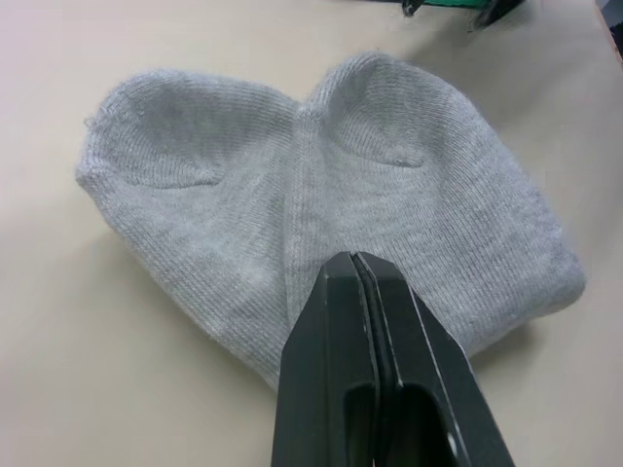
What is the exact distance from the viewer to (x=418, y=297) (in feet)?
0.236

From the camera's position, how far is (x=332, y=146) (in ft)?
0.406

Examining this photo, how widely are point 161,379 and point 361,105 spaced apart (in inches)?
4.05

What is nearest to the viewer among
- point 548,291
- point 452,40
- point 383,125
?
point 548,291

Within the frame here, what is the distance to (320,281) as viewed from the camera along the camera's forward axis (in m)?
0.078

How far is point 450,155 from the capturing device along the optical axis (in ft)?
0.388

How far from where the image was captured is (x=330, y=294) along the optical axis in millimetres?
72

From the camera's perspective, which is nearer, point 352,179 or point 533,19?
point 352,179

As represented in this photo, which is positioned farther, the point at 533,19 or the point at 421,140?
the point at 533,19

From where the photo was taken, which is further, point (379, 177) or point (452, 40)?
point (452, 40)

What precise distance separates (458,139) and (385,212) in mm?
33

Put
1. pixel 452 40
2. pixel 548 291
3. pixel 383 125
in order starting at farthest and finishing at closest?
pixel 452 40 → pixel 383 125 → pixel 548 291

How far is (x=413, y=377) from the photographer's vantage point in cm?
5.7

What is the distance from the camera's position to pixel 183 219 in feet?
0.336

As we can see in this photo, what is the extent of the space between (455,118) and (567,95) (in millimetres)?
107

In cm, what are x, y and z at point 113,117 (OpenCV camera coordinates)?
(-5.5, -3.2, 10.5)

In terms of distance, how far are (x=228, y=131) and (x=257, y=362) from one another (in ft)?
0.239

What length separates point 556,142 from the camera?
166 mm

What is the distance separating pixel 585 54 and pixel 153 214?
23.9cm

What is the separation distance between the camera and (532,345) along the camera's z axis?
0.107 metres

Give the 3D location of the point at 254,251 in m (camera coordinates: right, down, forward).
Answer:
(-0.015, 0.005, 0.100)

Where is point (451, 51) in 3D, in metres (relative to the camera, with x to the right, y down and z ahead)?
(0.072, -0.093, 0.194)
